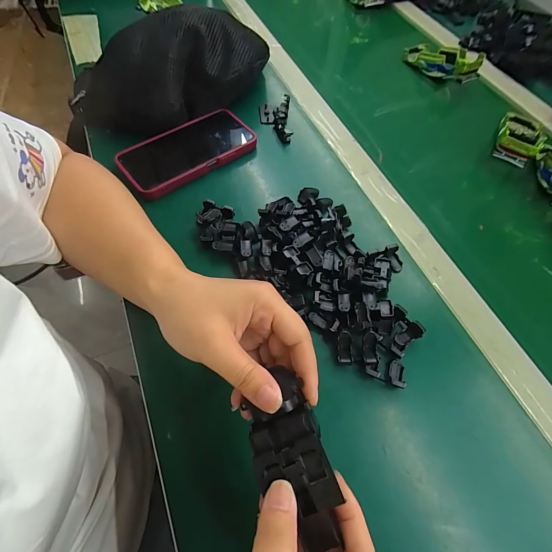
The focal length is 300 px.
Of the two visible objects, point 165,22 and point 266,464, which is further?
point 165,22

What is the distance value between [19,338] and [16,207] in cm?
9.2

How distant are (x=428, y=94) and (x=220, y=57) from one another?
32.8 cm

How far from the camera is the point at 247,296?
7.84 inches

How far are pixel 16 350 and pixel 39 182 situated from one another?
0.446 feet

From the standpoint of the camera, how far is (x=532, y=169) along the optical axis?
41.2 centimetres

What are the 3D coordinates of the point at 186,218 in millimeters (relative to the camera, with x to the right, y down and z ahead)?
(-102, -65, 347)

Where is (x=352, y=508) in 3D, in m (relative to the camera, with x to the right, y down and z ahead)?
(0.044, 0.132, 0.173)

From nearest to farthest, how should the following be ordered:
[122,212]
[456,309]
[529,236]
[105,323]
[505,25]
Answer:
1. [122,212]
2. [456,309]
3. [529,236]
4. [505,25]
5. [105,323]

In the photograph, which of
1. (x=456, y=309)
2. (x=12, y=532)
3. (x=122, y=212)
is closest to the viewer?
(x=12, y=532)

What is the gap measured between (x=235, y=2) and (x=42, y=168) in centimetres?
58.6

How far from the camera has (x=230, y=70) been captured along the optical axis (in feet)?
1.30

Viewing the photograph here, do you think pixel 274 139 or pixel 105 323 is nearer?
pixel 274 139

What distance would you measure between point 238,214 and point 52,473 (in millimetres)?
275

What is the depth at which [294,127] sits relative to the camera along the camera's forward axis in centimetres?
43.0

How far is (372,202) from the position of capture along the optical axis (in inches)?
14.61

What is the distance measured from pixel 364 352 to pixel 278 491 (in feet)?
0.47

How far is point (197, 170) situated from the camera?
0.37 m

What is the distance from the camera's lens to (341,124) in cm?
43.3

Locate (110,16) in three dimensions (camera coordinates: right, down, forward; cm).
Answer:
(-32.5, -50.9, 59.6)

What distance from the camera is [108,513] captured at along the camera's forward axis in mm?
281

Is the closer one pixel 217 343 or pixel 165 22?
pixel 217 343

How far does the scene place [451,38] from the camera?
576mm
